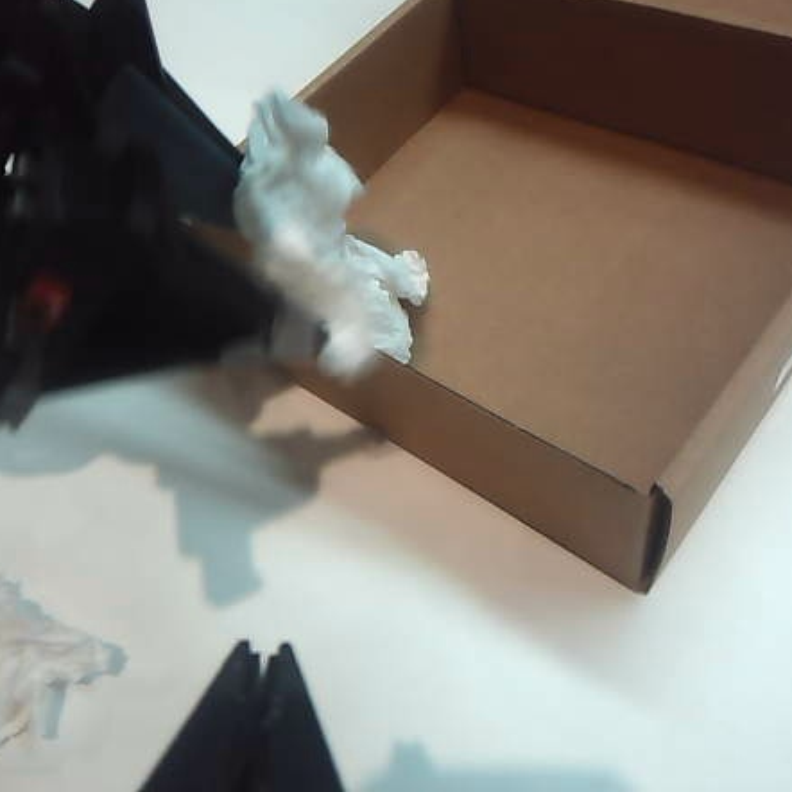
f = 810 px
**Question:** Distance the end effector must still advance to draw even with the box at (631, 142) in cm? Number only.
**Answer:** 29.5

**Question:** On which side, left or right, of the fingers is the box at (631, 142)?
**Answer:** right

